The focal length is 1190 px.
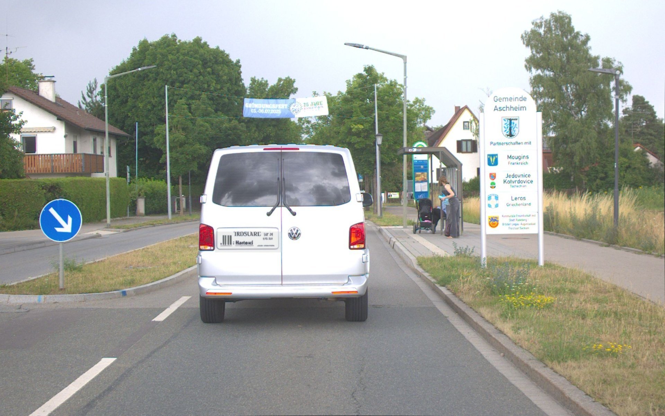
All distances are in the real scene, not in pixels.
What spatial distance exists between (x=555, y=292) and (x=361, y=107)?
171 feet

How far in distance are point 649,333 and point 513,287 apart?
3.50m

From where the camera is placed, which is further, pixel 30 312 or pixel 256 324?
pixel 30 312

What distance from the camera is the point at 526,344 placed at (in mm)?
10239

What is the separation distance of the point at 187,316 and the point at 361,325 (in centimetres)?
247

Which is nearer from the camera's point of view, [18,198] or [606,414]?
[606,414]

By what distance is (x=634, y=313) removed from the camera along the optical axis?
40.8 feet

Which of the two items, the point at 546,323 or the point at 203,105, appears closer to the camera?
the point at 546,323

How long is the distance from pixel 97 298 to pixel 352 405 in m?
8.20

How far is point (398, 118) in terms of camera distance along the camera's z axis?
66.1 metres

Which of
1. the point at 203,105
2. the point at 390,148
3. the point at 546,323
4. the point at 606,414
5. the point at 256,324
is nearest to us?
the point at 606,414

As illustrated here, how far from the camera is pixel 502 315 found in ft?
41.8

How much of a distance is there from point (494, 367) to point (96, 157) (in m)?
66.4

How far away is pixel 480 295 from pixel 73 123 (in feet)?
209

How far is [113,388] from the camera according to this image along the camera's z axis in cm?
902

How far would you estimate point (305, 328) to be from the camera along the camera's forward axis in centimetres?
1262

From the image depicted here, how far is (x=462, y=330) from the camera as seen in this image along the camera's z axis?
12.4m

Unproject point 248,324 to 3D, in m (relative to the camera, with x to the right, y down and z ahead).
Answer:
(-0.86, 1.26, 12.47)

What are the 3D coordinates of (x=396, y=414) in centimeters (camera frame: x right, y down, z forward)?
(45, 141, 801)

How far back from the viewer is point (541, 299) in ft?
43.5

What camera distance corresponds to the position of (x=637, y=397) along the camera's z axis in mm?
7798

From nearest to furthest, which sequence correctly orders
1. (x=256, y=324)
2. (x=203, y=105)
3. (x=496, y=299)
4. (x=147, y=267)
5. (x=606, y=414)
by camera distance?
(x=606, y=414), (x=256, y=324), (x=496, y=299), (x=147, y=267), (x=203, y=105)

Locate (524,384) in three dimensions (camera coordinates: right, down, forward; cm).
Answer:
(149, 138, 914)
